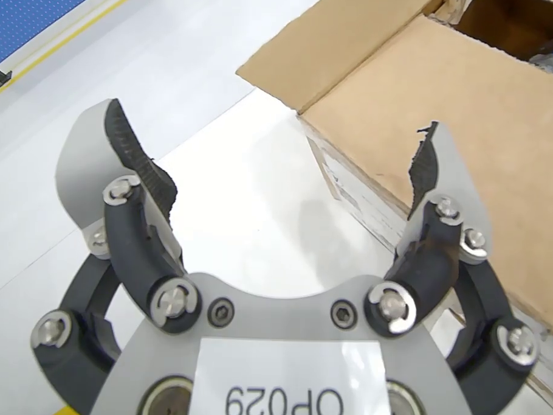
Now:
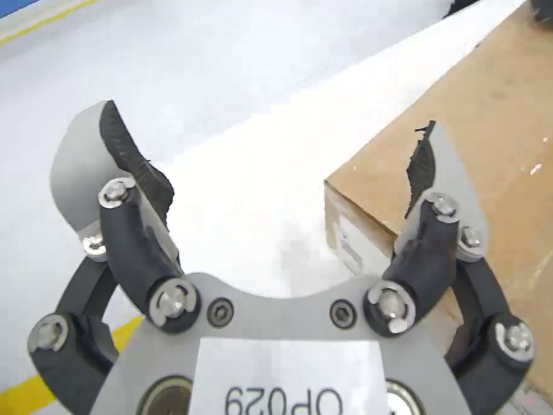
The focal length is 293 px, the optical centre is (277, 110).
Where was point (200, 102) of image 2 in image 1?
[209, 100]
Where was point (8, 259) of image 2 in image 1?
[52, 279]
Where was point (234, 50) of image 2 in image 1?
[236, 42]
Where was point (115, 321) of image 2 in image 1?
hidden
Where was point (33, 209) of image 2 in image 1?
[68, 228]
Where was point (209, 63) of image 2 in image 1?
[212, 60]
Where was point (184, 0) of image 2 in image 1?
[180, 2]
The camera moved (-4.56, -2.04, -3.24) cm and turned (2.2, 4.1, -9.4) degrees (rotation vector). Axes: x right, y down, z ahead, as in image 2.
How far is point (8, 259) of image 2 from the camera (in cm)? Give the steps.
Same point in image 1: (52, 279)
Lens distortion: too large to triangulate
Depth by eye ≈ 103.0 cm
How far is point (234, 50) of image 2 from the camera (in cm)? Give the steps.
Same point in image 1: (236, 42)
Lens distortion: small
Without the rotation = (236, 42) rotated by (-2.2, -4.1, 9.4) degrees = (226, 46)
Parallax in x = 226 - 234 = -8 px, too small to triangulate
Depth by eye ≈ 161.8 cm
